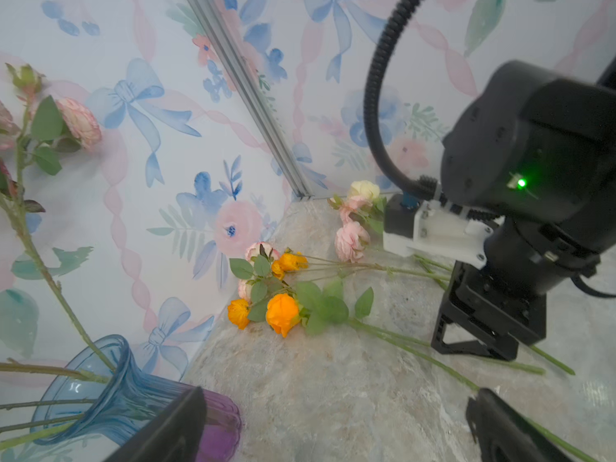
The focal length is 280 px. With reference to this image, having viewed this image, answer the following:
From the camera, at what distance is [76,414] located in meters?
0.310

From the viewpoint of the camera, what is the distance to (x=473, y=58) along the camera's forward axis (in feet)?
1.539

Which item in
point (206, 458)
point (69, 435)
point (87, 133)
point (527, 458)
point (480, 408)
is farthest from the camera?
point (87, 133)

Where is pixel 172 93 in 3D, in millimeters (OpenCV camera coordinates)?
(-261, -249, 588)

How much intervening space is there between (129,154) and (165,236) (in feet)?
0.479

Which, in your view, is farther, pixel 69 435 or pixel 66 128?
pixel 66 128

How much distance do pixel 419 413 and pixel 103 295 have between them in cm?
51.2

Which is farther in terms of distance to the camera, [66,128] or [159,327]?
[159,327]

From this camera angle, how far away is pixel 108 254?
1.638 ft

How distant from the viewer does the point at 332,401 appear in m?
0.388

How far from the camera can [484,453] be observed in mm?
78

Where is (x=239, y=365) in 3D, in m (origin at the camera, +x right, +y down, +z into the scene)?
(-0.121, 0.229, 0.511)

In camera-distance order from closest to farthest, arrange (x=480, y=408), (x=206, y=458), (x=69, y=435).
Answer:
(x=480, y=408), (x=69, y=435), (x=206, y=458)

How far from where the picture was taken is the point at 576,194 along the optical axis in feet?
0.372

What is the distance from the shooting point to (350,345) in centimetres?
43.3

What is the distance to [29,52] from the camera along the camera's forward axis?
0.439 m

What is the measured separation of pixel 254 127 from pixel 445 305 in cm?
66.5

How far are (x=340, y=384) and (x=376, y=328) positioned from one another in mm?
95

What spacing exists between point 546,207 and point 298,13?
59.3 centimetres

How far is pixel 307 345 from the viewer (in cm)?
47.3

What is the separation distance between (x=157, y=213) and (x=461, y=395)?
1.879 ft

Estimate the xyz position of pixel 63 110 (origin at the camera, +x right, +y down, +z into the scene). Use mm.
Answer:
(-316, -146, 409)

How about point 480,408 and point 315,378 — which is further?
point 315,378
